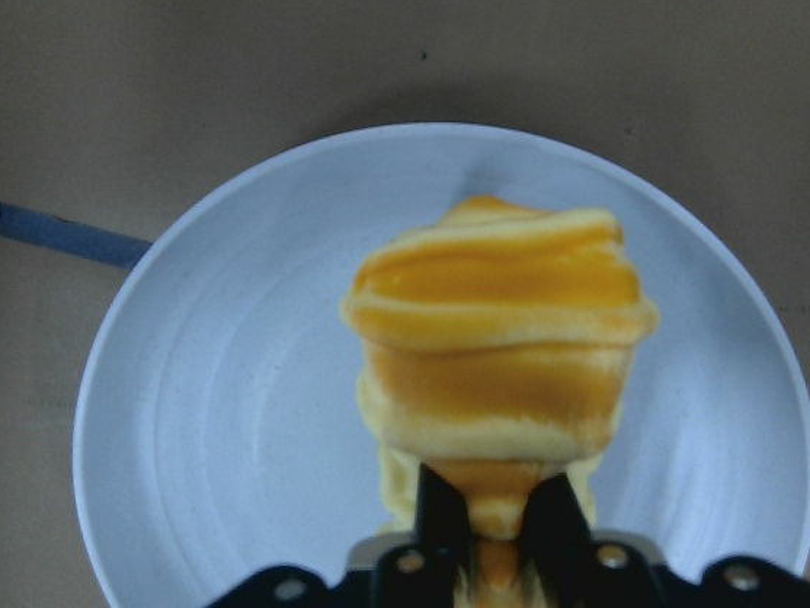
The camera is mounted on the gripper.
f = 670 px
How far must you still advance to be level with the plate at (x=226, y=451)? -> 4.5 cm
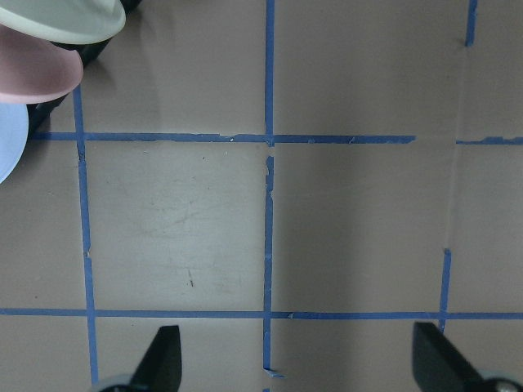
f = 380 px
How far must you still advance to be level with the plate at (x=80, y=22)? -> 18.1 cm
